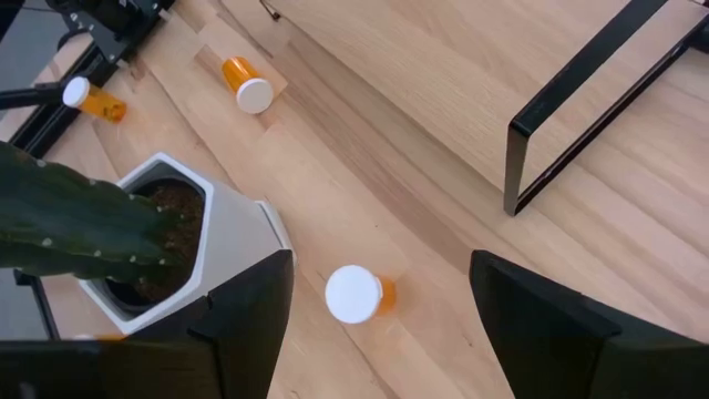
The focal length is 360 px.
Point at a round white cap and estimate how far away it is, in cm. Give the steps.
Pixel: (255, 93)
Edge pixels: (241, 108), (268, 82)
Size in the image = sqrt((268 - 241)^2 + (108 - 82)^2) = 37 px
True size: about 4.6 cm
Depth = focal length * true size / size in the image = 360 * 4.6 / 37 = 44.8 cm
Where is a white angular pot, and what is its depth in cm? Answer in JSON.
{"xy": [245, 234], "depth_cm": 31.1}
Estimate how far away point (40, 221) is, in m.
0.183
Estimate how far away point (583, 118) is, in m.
0.276
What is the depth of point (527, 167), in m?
0.280
